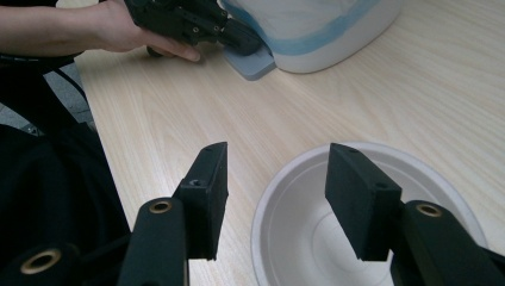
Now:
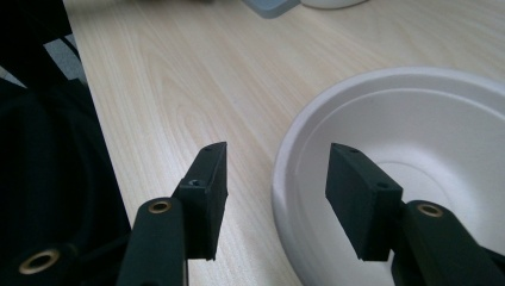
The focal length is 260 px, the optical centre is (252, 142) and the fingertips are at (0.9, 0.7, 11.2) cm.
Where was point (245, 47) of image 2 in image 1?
[232, 106]
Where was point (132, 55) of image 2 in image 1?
[136, 111]
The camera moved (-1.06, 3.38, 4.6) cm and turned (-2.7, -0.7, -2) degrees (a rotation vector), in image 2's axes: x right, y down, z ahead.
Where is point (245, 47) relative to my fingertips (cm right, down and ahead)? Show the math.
Match in image 1: (232, 106)
Lens distortion: small
With the camera's turn undone = (232, 106) rotated by (2.7, 0.7, 2) degrees = (237, 93)
Parallax in y = 93 - 47 = 46 px
Pixels from centre = 93 - 142 = -49 px
Depth = (focal length * move down - pixels from centre * move ahead) / parallax = (260 * 3.38 - (-49) * 4.6) / 46 = (878.8 - (-225.4)) / 46 = 1104.2 / 46 = 24.0 cm
Right of the camera = (x - centre x) * depth / focal length = (245 - 252) * 24.0 / 260 = -0.6 cm
Down from the camera = (y - centre y) * depth / focal length = (47 - 142) * 24.0 / 260 = -8.8 cm
Offset = (right, down, depth) - fingertips = (-0.6, -8.8, 24.0) - (0.9, 0.7, 11.2) = (-1.5, -9.5, 12.8) cm
Between the fingers? no
